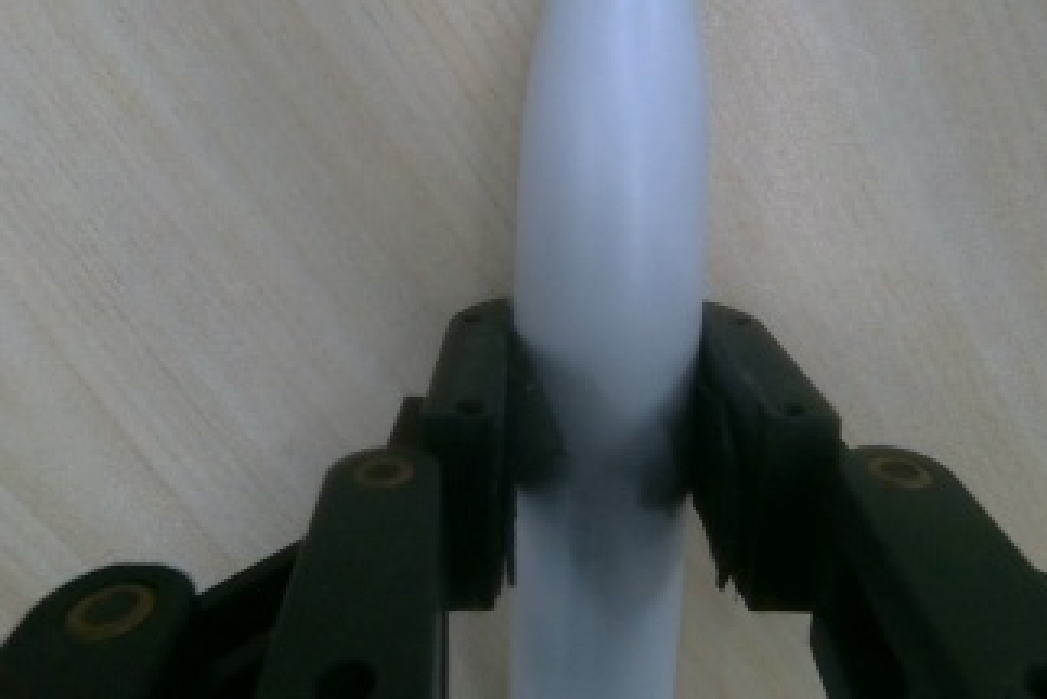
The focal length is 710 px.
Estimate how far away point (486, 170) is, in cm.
10.7
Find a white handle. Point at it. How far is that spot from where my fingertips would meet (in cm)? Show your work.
Where the fingertips would meet: pixel (587, 349), depth ≈ 11.2 cm
White handle: pixel (609, 245), depth ≈ 8.0 cm
Ahead = object depth - fingertip depth = 8.0 - 11.2 = -3.2 cm
Right of the fingertips ≈ 0.0 cm
Down from the fingertips ≈ -1.4 cm
Distance = √(ahead² + right² + down²) = √((-3.2)² + 0.0² + (-1.4)²) = 3.5 cm
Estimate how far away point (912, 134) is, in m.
0.107
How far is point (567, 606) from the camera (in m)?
0.089
